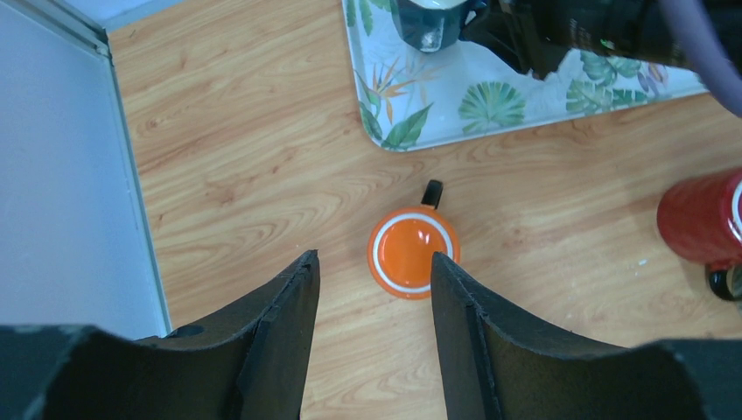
1. Suppose the picture is rotated 360 degrees. Which side of the gripper would the mug near (699, 222) then be on, left or right?
right
2. If sunlight bounced off a mirror at the mug near (699, 222) and landed on the handle near (434, 192), which way in the frame would the reflected light travel, right or left?
left
